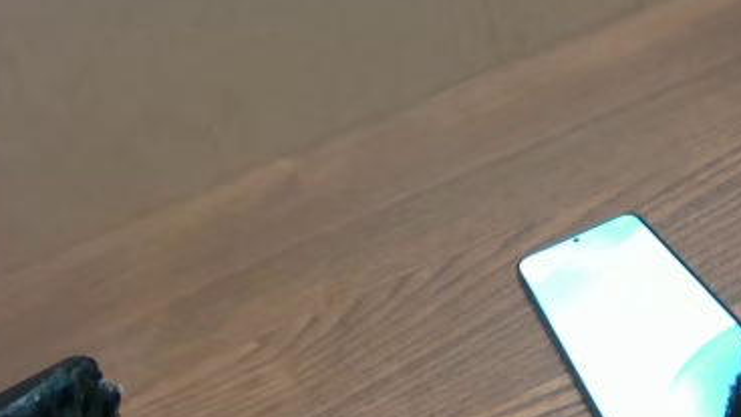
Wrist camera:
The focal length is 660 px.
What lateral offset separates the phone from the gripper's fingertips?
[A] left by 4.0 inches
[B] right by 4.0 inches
[B] right by 4.0 inches

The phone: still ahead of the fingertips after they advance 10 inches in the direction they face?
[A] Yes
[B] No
[B] No

